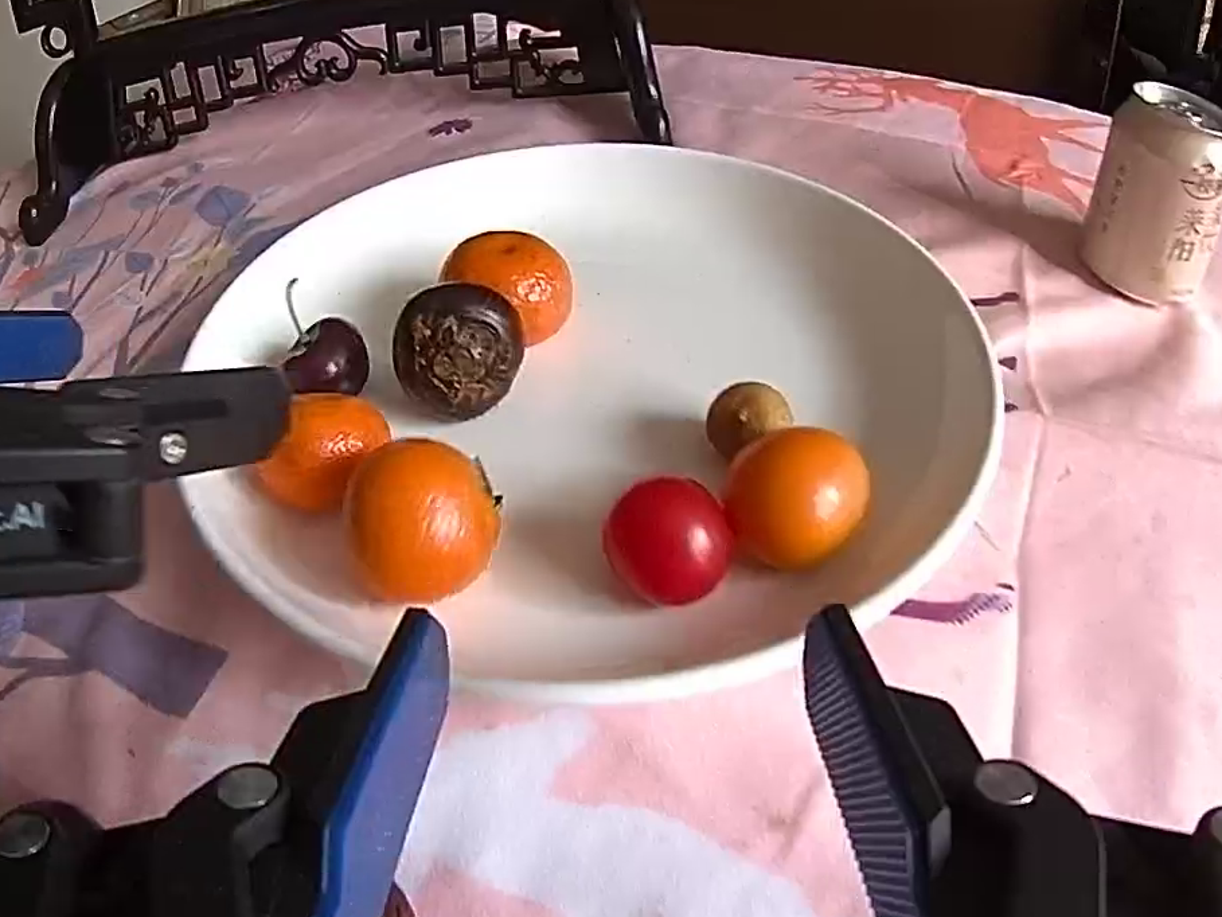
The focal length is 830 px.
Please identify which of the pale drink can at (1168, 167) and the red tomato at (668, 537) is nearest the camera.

the red tomato

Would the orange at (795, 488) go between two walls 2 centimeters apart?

no

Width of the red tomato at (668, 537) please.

~3.1 centimeters

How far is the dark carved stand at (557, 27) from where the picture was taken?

~44.2 centimeters

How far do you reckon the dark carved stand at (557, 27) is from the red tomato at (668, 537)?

~36.0 centimeters

